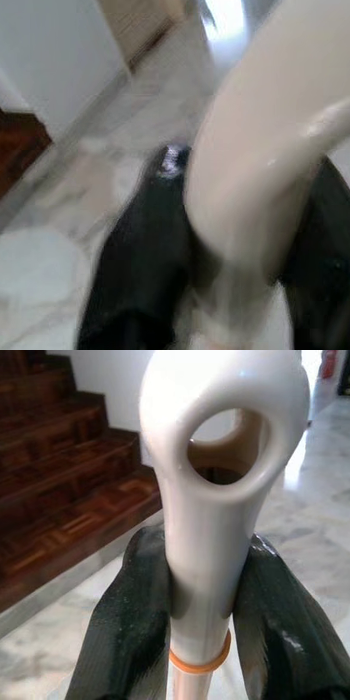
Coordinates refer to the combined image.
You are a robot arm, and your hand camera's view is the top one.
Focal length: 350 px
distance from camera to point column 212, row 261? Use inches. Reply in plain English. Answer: Measured from the camera, point column 212, row 261 is 2.5 inches away.
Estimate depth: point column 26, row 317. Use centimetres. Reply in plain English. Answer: In camera coordinates, point column 26, row 317 has a depth of 96.3 centimetres.
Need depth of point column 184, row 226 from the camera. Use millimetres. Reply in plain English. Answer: The range from the camera to point column 184, row 226 is 60 millimetres.
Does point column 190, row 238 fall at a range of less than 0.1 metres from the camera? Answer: Yes.
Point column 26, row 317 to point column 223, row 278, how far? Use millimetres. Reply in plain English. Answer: The vector from point column 26, row 317 to point column 223, row 278 has a length of 1050 millimetres.
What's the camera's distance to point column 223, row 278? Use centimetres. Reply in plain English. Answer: The camera sees point column 223, row 278 at a depth of 6.8 centimetres.
